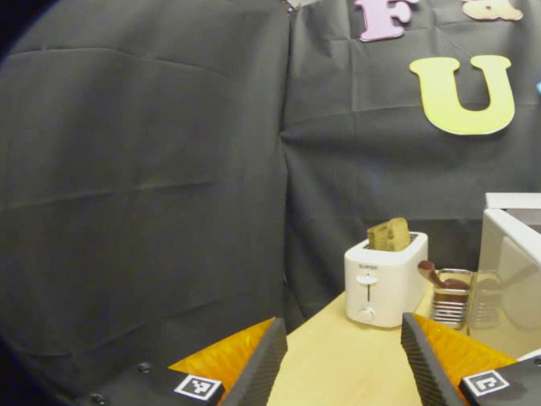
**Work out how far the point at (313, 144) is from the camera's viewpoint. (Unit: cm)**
86 cm.

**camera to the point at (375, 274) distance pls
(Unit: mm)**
402 mm.

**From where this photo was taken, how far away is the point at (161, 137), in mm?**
613 mm.

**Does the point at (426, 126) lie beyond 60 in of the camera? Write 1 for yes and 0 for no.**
0

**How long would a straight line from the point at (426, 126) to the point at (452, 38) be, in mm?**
427 mm.

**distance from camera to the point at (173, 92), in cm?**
62 cm.

